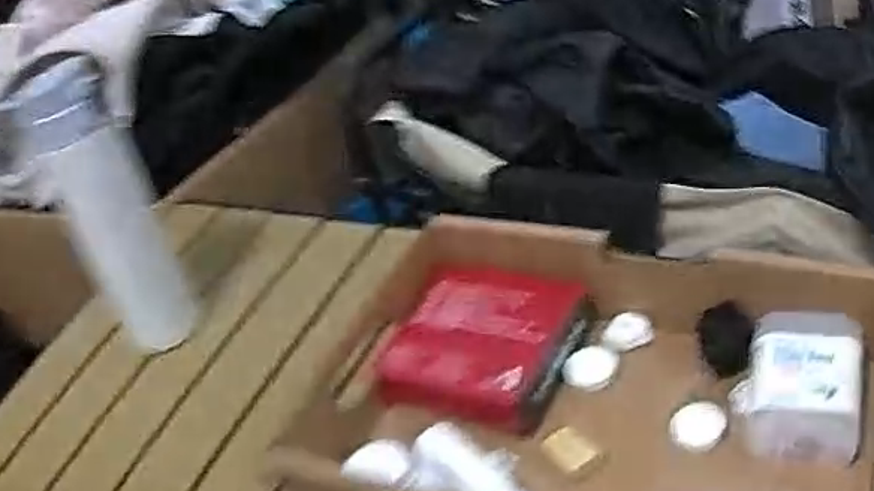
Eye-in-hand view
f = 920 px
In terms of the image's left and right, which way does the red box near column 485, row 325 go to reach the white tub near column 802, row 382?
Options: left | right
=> right
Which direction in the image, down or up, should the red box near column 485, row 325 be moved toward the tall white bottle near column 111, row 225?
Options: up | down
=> up
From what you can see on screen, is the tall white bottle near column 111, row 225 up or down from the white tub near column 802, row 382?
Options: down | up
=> up
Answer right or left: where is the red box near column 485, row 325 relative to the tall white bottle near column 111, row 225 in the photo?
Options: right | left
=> right
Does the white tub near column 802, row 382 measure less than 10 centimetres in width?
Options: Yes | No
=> Yes
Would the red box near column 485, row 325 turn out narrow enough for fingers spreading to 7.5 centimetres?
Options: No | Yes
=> No
